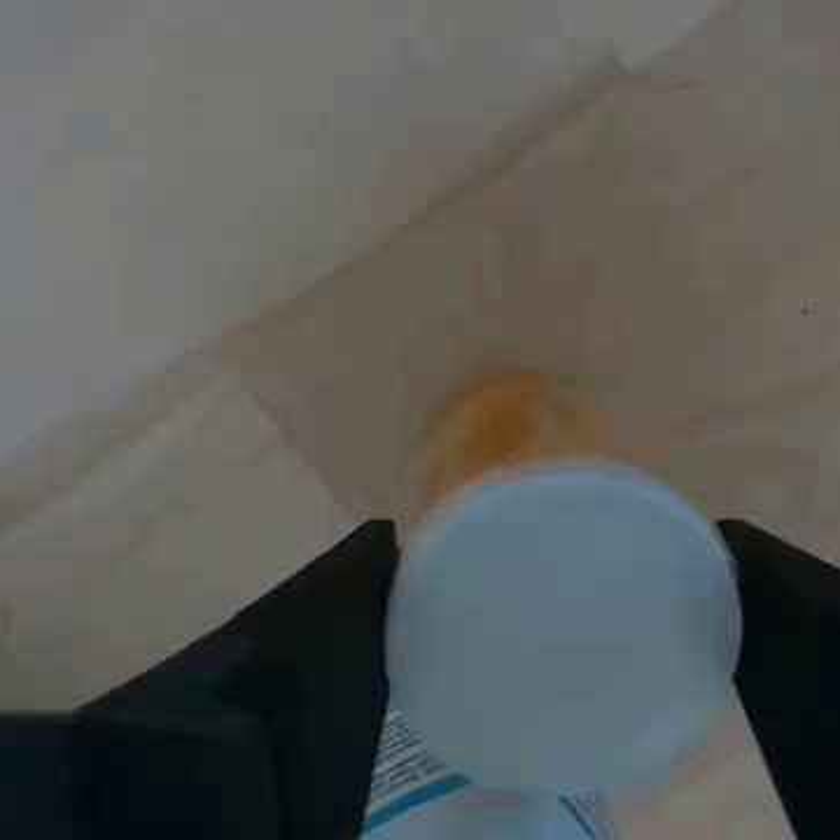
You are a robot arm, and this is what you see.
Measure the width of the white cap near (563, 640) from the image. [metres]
about 0.040 m

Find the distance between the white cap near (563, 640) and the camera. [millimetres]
about 87 mm

